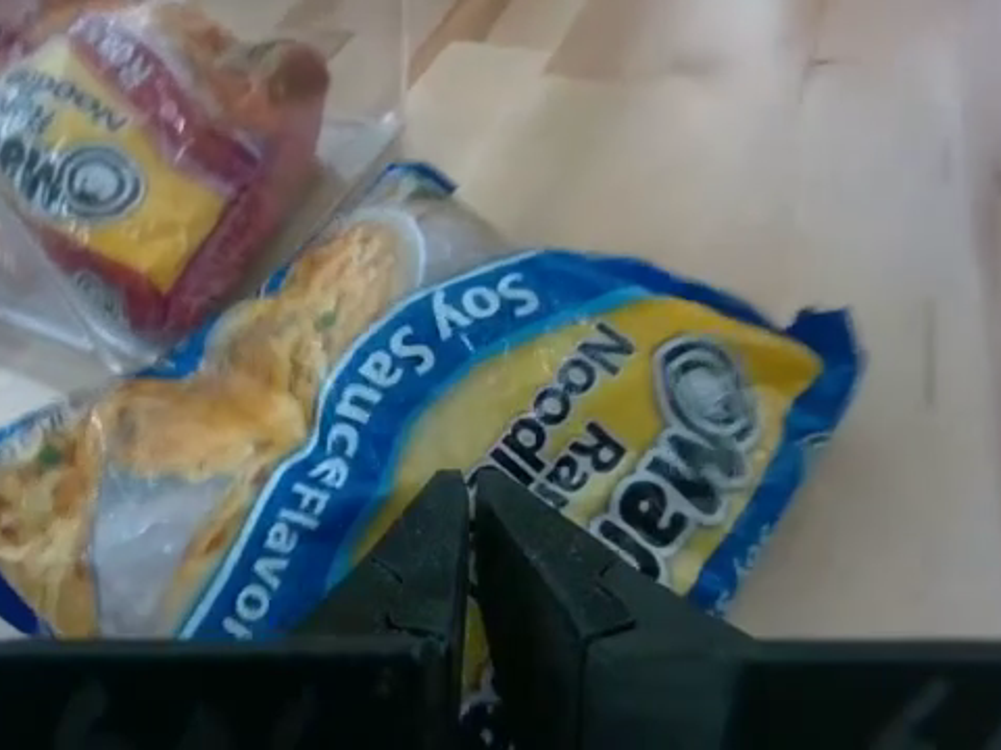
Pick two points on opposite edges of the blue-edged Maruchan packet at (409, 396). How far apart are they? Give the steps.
Real span ≈ 16.1 cm
Opposite edges: (22, 420), (858, 369)
Apparent span = √((858 - 22)² + (420 - 369)²) = 838 px
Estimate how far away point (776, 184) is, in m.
0.197
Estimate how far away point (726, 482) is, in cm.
11.6
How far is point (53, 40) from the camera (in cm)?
18.1
